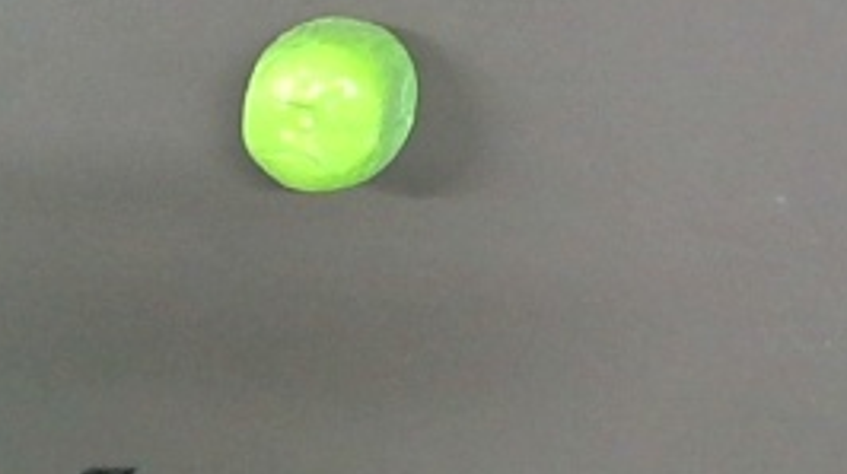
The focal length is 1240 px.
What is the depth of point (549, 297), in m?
0.594
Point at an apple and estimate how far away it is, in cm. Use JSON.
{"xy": [329, 109], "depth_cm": 50.6}
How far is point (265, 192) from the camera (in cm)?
58.6
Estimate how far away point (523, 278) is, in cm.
59.2
